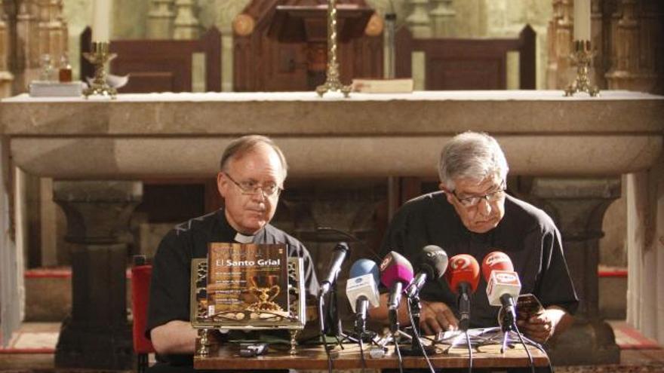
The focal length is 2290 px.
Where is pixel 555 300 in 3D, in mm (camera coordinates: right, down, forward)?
(695, 354, 7107)

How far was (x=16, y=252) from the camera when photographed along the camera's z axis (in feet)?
37.6

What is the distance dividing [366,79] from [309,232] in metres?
0.76

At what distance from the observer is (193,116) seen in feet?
32.7

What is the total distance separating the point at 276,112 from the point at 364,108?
38 cm

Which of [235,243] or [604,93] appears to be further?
[604,93]

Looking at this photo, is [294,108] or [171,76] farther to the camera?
[171,76]

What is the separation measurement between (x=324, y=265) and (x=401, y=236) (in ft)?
10.2

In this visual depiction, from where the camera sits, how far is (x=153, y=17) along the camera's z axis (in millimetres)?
16179

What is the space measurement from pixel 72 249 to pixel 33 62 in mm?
3174

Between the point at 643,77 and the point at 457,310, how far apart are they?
21.8 feet

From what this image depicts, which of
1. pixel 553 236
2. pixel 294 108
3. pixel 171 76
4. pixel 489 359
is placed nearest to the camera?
pixel 489 359

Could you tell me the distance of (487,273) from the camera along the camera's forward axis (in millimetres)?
6235

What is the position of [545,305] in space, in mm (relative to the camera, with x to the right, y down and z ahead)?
(665, 371, 7112)

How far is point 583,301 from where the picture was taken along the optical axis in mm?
10538

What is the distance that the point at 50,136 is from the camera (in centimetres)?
1002

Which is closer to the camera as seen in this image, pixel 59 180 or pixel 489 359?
pixel 489 359

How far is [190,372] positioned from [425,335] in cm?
79

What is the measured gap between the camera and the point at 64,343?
10.5 m

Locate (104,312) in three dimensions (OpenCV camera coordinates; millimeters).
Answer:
(-1053, 583, 10582)

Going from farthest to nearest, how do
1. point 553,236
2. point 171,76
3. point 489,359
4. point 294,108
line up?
1. point 171,76
2. point 294,108
3. point 553,236
4. point 489,359

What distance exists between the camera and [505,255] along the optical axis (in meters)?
6.26

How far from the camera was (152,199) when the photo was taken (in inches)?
540
